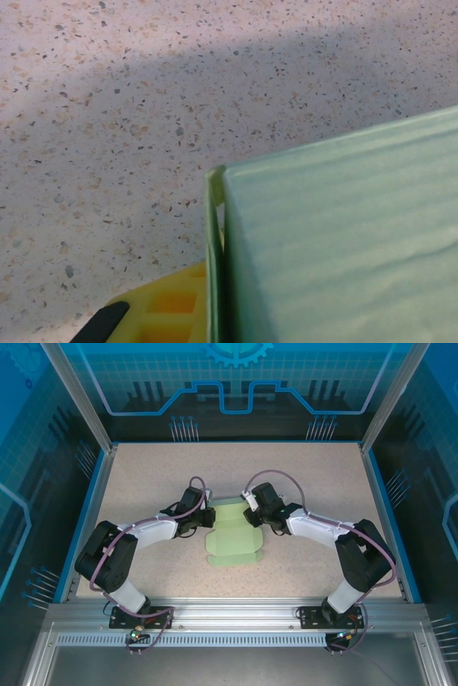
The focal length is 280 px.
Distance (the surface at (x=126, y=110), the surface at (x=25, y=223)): 7.1 centimeters.
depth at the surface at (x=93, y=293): 12.7 centimeters.
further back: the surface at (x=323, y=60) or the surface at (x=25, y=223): The surface at (x=323, y=60).
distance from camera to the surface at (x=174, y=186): 14.5 centimeters.
